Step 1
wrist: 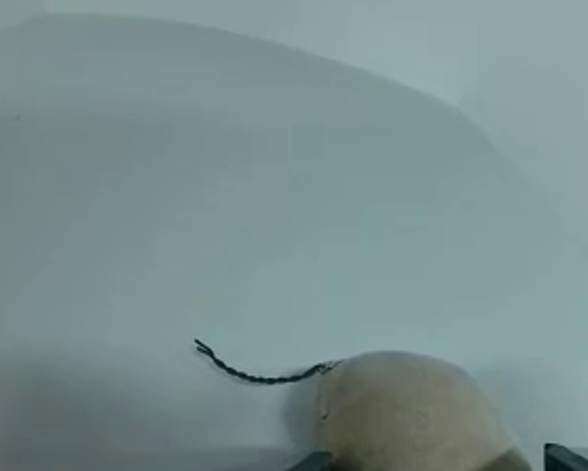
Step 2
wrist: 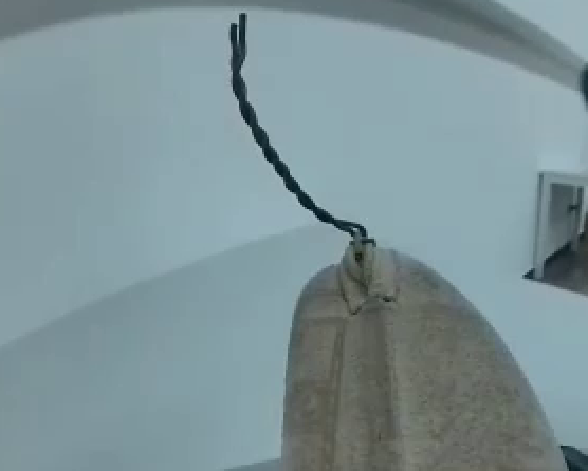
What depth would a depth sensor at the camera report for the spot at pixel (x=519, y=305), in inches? 13.4 inches
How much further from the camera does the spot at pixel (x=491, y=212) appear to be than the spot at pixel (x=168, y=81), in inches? 26.2 inches
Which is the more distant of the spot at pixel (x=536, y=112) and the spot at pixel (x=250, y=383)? the spot at pixel (x=536, y=112)
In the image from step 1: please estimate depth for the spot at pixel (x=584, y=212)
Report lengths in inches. 43.0 inches
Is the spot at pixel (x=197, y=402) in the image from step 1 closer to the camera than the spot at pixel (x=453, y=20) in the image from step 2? yes
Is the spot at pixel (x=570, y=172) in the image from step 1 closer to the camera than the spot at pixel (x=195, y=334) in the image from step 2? no
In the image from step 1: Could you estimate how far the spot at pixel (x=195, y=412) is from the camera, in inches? 5.9 inches
